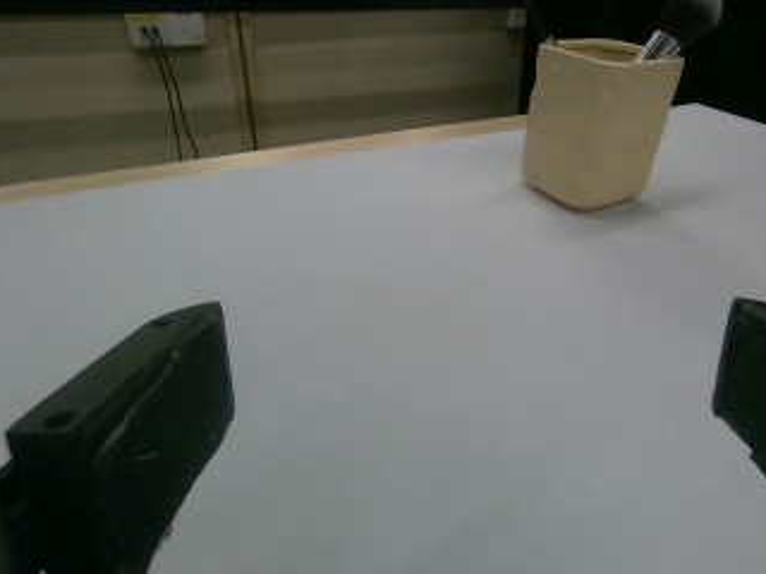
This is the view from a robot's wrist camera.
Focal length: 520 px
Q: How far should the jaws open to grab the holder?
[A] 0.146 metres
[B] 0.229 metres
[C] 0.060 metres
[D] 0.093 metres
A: [D]
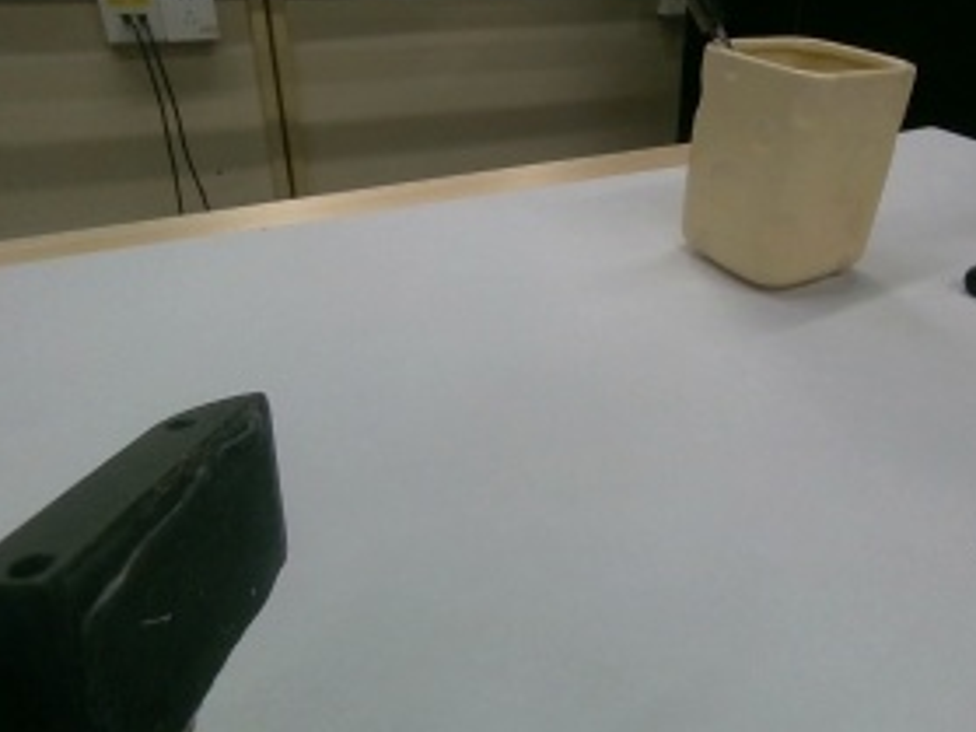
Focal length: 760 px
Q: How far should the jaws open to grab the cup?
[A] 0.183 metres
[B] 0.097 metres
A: [B]
